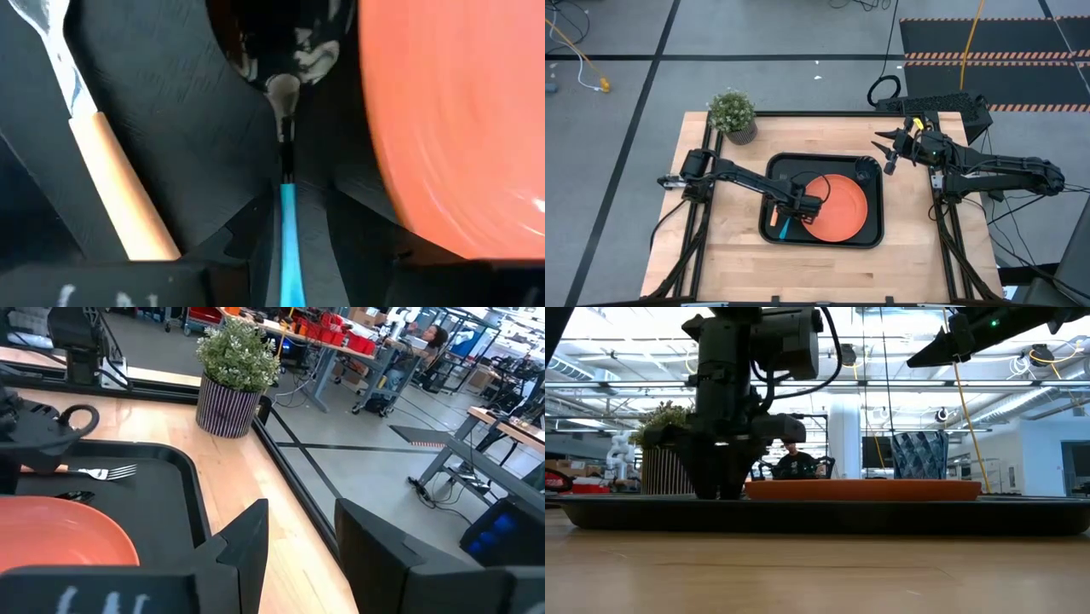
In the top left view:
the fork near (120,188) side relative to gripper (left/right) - left
